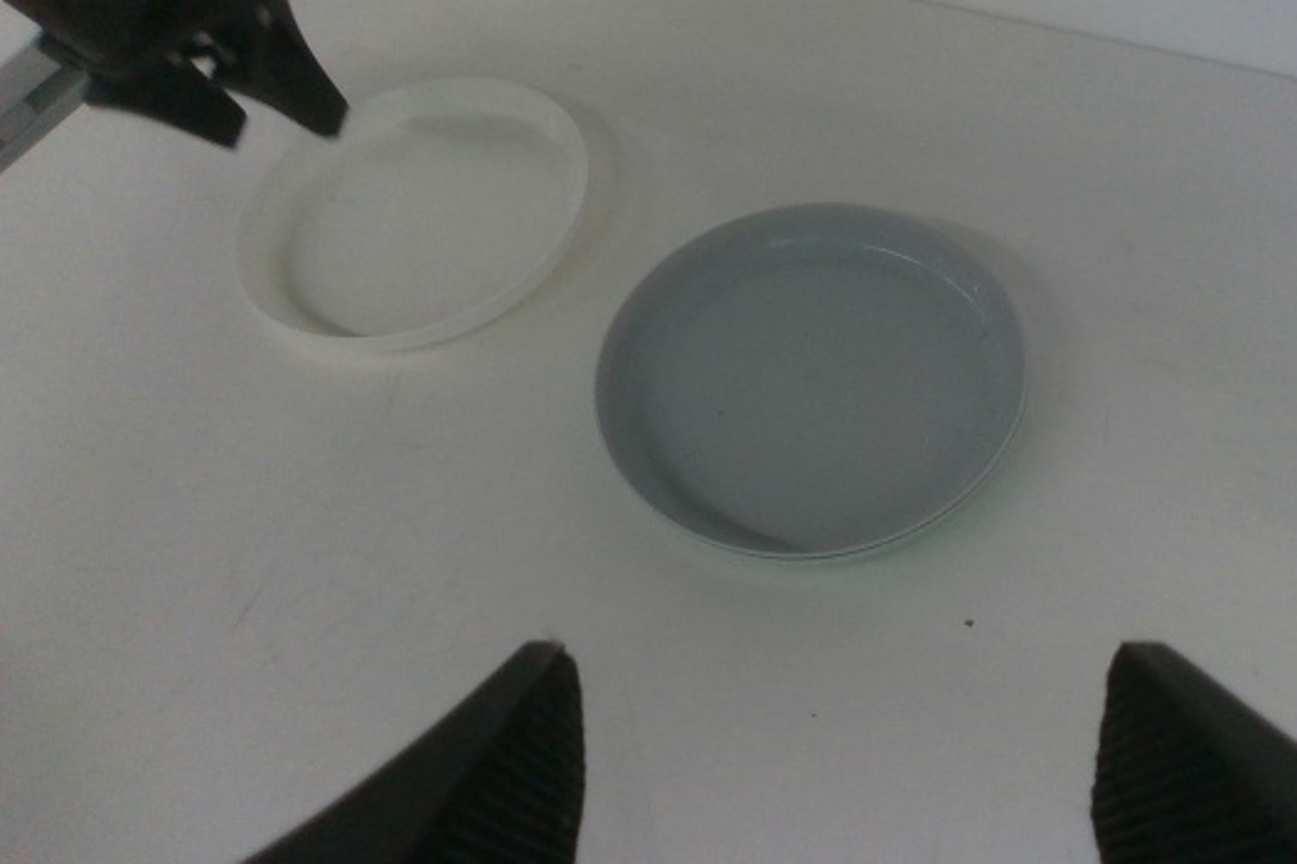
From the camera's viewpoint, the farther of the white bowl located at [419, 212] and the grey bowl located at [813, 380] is the white bowl.
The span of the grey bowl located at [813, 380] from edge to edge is 18 cm.
